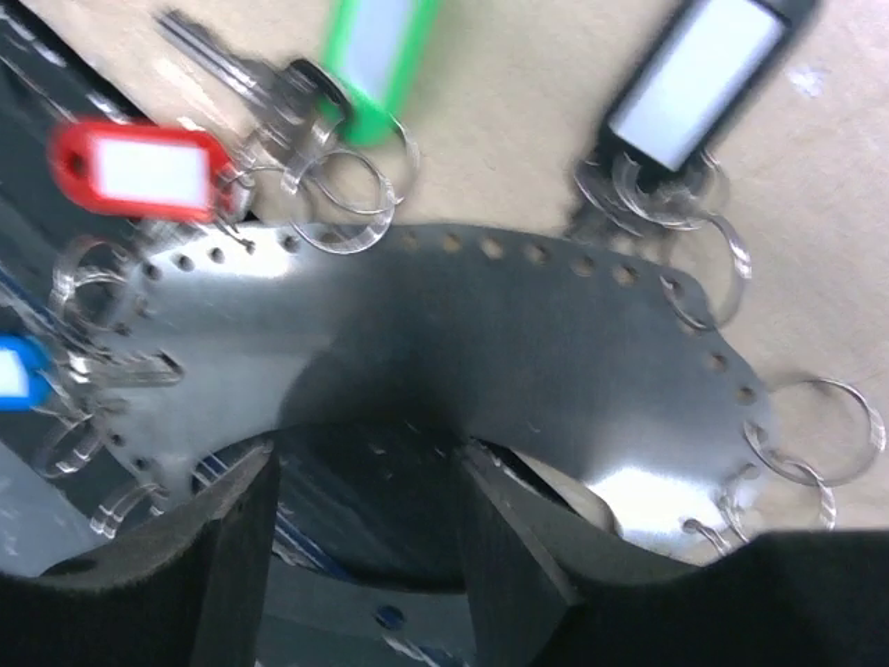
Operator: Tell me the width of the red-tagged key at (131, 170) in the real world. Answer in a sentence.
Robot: It's about 2.2cm across.
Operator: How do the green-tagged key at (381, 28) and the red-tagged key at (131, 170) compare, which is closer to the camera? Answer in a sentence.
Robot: The green-tagged key is closer to the camera.
